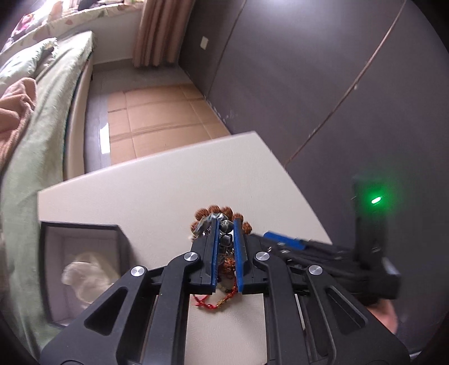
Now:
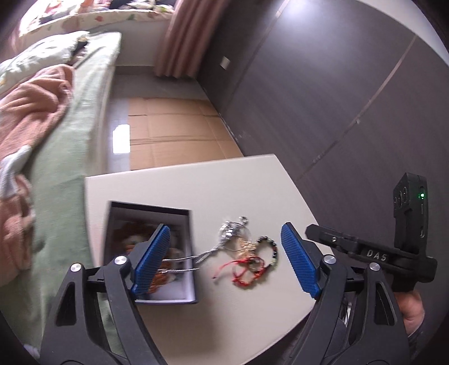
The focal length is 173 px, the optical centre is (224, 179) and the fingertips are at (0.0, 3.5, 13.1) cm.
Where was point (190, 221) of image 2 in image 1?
[121, 235]
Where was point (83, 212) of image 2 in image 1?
[36, 230]
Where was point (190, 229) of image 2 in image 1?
[123, 243]
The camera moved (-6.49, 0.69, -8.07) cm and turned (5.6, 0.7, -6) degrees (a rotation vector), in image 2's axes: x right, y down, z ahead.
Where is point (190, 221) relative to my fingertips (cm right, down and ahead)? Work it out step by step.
Match in image 1: (121, 235)
Lens distortion: too large to triangulate
Depth ≈ 20.2 cm
Right of the camera ≈ -4.2 cm
Down from the camera ≈ 5.0 cm
From the fingertips = (right, down, depth) − fingertips = (-4.2, 5.0, 20.2) − (0.0, 3.5, 13.1) = (-4.2, 1.5, 7.1) cm
Would closing now pinch that exact spot? no
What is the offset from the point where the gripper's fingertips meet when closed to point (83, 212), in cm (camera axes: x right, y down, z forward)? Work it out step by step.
Match in image 1: (36, 230)
Lens distortion: too large to triangulate
Depth ≈ 19.8 cm
Right of the camera ≈ -22.0 cm
Down from the camera ≈ 5.1 cm
From the fingertips = (right, down, depth) − fingertips = (-22.0, 5.1, 19.8) − (0.0, 3.5, 13.1) = (-22.0, 1.6, 6.7) cm
Would closing now pinch that exact spot? no
